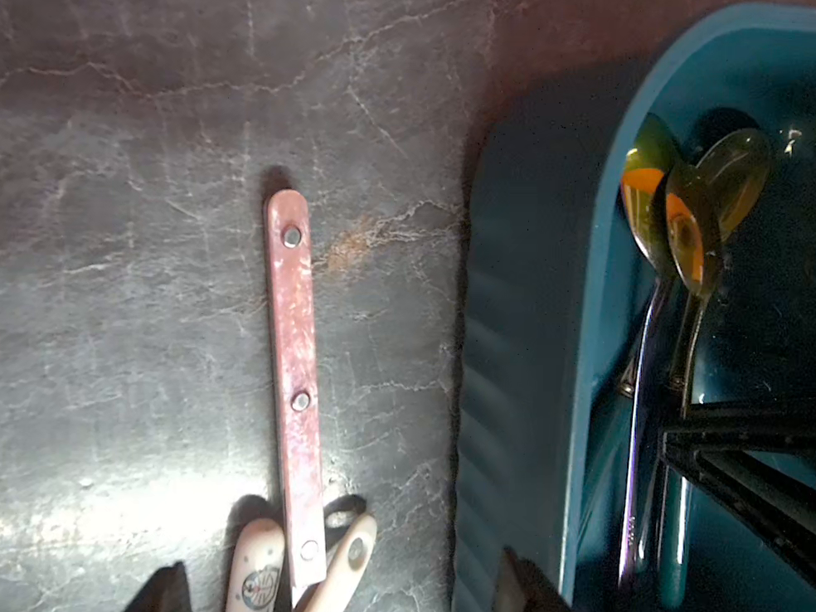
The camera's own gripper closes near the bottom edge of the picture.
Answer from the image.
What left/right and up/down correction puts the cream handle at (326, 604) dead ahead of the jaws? left: 6 mm, down: 80 mm
